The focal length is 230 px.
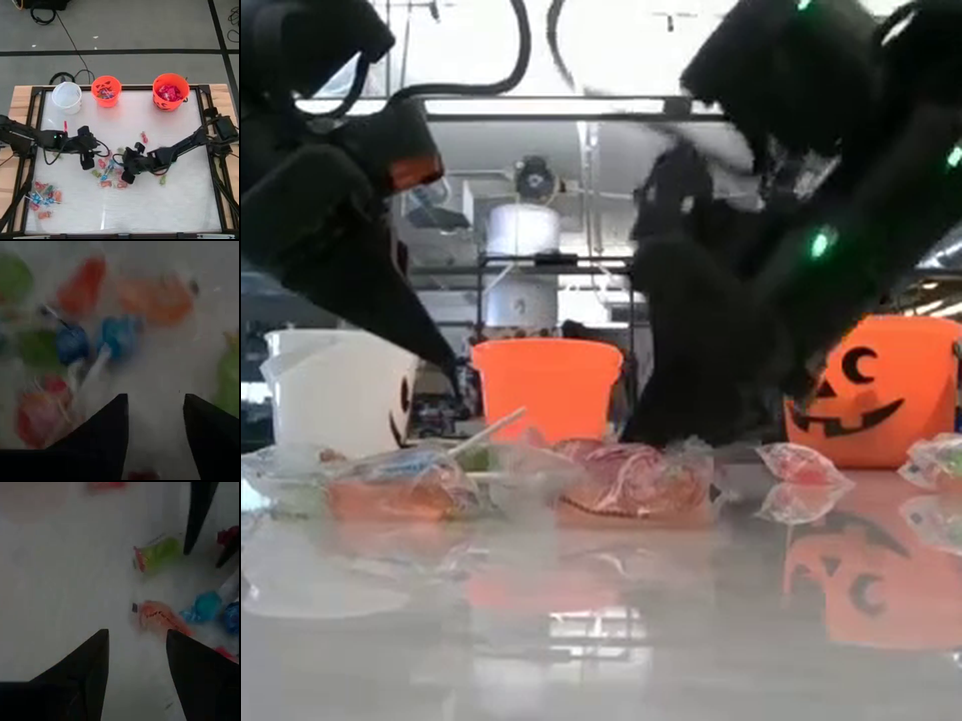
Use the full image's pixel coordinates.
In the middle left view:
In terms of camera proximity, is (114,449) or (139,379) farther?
(139,379)

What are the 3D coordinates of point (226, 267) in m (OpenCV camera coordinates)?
(0.079, -0.069, 0.163)

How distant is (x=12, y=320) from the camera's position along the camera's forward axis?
0.152m

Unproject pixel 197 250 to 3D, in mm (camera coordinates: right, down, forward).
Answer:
(61, -86, 174)

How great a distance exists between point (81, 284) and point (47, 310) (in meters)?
0.030

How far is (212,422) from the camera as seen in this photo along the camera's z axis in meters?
0.073

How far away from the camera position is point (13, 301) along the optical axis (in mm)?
157

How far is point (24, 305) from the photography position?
6.33 inches

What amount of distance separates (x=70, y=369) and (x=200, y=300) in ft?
0.310

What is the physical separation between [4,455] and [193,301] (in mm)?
139

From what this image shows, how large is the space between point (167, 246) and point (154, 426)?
141 millimetres

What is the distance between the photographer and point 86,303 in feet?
0.508

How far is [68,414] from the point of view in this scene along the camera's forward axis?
12.0 cm

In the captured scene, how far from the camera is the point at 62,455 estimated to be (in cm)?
3.5

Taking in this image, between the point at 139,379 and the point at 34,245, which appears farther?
the point at 34,245

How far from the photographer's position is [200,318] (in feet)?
0.463

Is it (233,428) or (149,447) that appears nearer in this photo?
(233,428)
